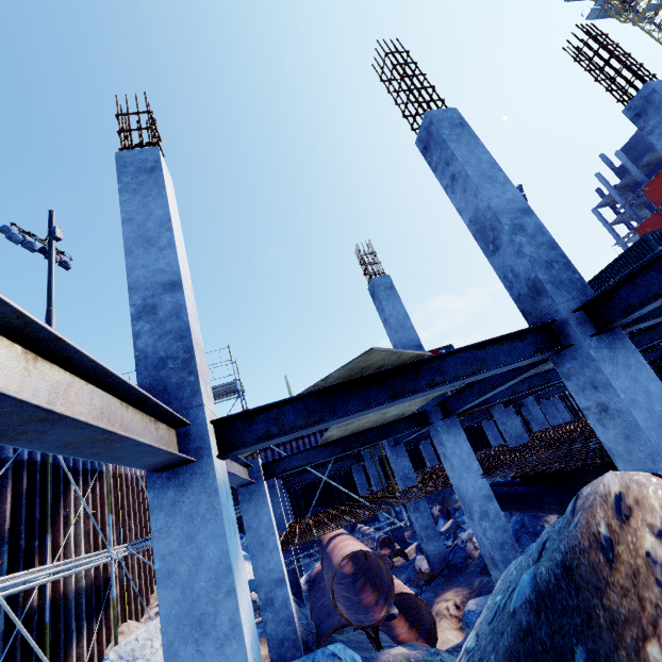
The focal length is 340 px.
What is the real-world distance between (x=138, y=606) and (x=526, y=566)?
643 inches

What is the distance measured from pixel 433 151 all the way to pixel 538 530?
449 inches

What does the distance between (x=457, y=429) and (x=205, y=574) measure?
23.5 feet

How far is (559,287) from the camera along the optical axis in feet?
14.7

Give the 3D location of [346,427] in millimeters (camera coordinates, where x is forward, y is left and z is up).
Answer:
(7114, -324, -2026)

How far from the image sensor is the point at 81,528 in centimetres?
1032

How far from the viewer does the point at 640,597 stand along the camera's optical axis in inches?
32.5

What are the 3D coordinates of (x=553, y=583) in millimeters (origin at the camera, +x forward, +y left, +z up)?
(1008, -663, -752)

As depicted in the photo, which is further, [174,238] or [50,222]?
[50,222]

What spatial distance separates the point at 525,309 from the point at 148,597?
16.8 meters

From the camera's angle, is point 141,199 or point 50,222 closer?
point 141,199

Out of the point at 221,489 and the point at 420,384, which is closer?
the point at 221,489

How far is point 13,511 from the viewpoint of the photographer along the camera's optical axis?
322 inches

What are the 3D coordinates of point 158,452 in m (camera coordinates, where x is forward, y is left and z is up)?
(2.45, 1.25, -0.88)

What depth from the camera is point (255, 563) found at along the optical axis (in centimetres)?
700

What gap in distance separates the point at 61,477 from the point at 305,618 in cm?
812

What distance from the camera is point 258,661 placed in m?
2.89

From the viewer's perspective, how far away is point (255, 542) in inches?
282

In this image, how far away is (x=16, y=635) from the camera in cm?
729

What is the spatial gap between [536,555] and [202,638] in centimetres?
277

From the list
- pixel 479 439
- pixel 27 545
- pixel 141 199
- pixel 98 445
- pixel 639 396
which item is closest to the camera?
pixel 98 445

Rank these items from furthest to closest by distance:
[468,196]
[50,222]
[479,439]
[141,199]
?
[479,439] > [50,222] > [468,196] > [141,199]

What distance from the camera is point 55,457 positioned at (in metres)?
10.2
